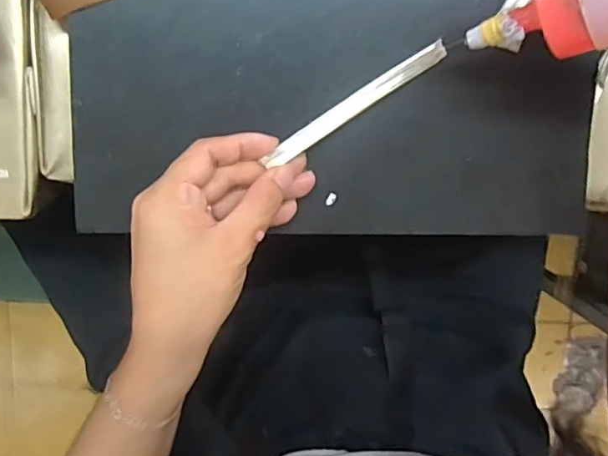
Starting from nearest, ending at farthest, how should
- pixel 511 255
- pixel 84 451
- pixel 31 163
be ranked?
pixel 84 451, pixel 31 163, pixel 511 255

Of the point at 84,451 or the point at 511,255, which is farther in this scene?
the point at 511,255

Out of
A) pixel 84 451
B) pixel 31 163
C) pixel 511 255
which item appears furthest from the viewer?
pixel 511 255

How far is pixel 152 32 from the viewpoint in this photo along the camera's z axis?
0.924ft

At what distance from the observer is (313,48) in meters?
0.29

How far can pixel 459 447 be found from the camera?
38.6 cm

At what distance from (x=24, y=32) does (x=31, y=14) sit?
0.038 ft

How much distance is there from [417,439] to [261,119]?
9.18 inches

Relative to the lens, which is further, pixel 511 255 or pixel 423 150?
pixel 511 255

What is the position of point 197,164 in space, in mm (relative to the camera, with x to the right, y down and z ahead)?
(-55, -33, 258)

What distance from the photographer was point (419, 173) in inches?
12.58

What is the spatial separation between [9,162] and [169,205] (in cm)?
14.2

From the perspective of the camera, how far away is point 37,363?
115.0 centimetres

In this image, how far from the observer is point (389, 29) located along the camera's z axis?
0.961 ft

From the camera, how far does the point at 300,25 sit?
0.29 metres

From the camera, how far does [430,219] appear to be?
327 mm

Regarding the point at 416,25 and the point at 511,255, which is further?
the point at 511,255

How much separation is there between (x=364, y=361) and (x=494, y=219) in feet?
0.46

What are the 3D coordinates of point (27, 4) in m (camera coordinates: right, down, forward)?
(-0.171, -0.139, 0.292)

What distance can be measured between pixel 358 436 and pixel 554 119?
0.23 m

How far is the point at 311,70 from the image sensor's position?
0.30m

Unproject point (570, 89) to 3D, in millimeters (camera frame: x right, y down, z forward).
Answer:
(149, -80, 315)

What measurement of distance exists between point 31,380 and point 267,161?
1119 millimetres
